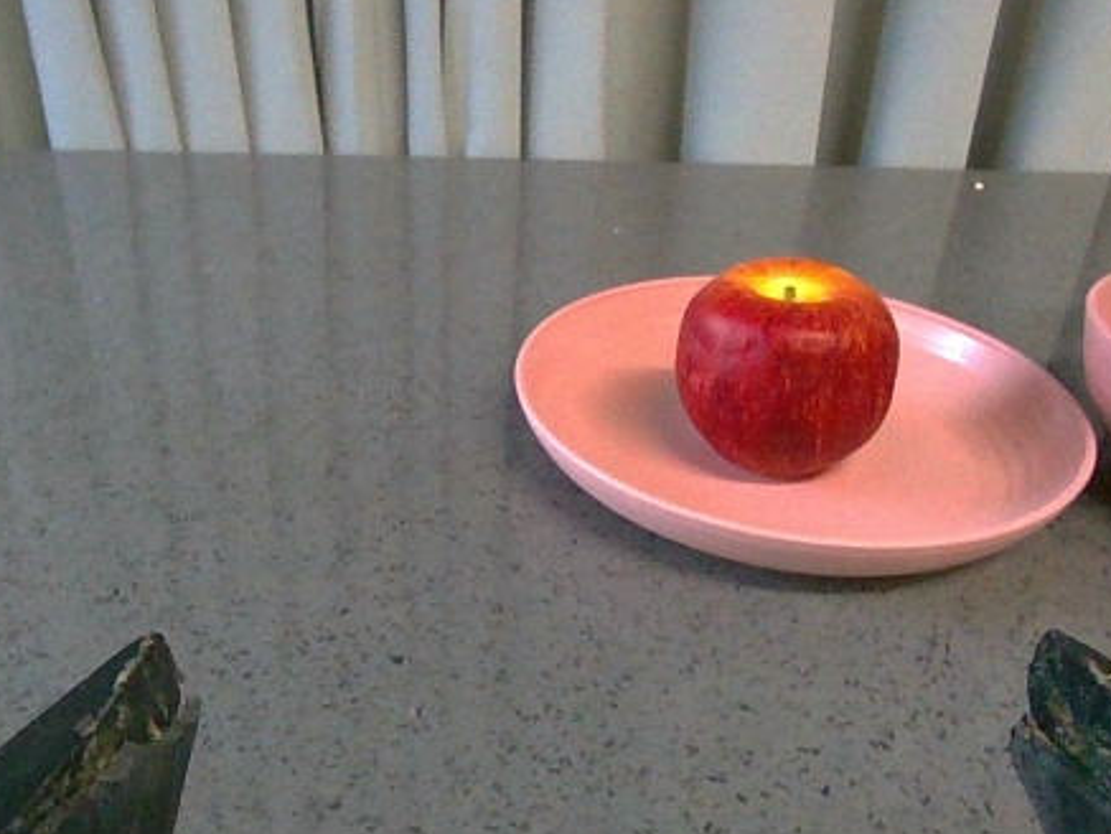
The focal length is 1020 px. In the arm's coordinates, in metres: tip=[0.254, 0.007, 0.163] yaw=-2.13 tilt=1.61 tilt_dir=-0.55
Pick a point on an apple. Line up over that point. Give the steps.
Apple: pixel (786, 341)
Going straight down, the gripper lands: below the picture
Gap right in the picture ≈ 0.081 m
Gap up in the picture ≈ 0.204 m
Picture right, in the arm's axes = (cos(yaw), sin(yaw)) = (cos(-2.13), sin(-2.13)) = (-0.531, -0.848)
Picture up, in the arm's axes = (-sin(yaw), cos(yaw)) = (0.848, -0.531)
Move = gap right · picture right + gap up · picture up = 0.081 · (-0.531, -0.848) + 0.204 · (0.848, -0.531) = (0.130, -0.177) m
New position = tip + move = (0.254, 0.007) + (0.130, -0.177) = (0.384, -0.170) m
Length of the move = √(0.130² + (-0.177)²) = 0.220 m
Lined up before moving (within 0.02 m)? 0.220 ≥ 0.02, so no
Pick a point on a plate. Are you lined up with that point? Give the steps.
Plate: pixel (980, 456)
Going straight down, the gripper lands: below the picture
Gap right in the picture ≈ 0.164 m
Gap up in the picture ≈ 0.229 m
Picture right, in the arm's axes = (cos(yaw), sin(yaw)) = (cos(-2.13), sin(-2.13)) = (-0.531, -0.848)
Picture up, in the arm's axes = (-sin(yaw), cos(yaw)) = (0.848, -0.531)
Move = gap right · picture right + gap up · picture up = 0.164 · (-0.531, -0.848) + 0.229 · (0.848, -0.531) = (0.107, -0.261) m
New position = tip + move = (0.254, 0.007) + (0.107, -0.261) = (0.361, -0.254) m
Length of the move = √(0.107² + (-0.261)²) = 0.282 m
Lined up (within 0.02 m)? 0.282 ≥ 0.02, so no
